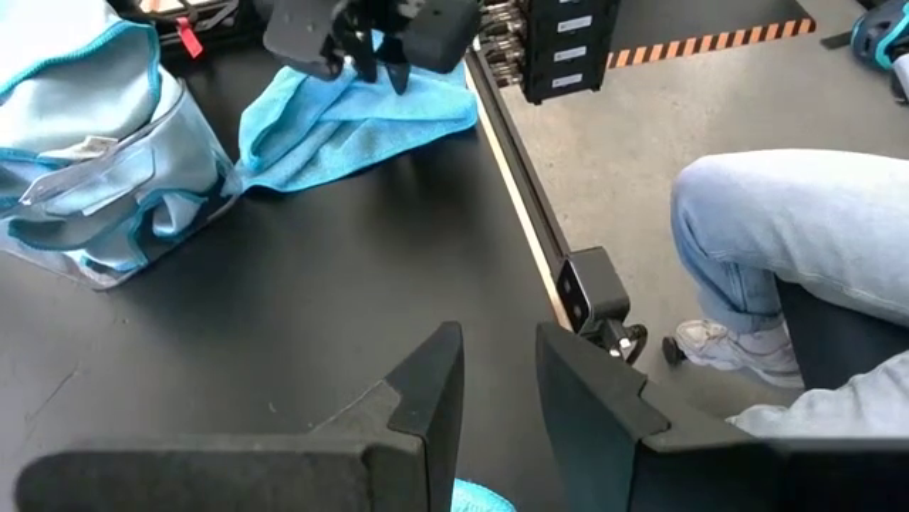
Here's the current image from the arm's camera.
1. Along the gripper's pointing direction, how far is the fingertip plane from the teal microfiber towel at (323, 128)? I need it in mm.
338 mm
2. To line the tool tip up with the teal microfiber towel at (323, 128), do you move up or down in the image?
up
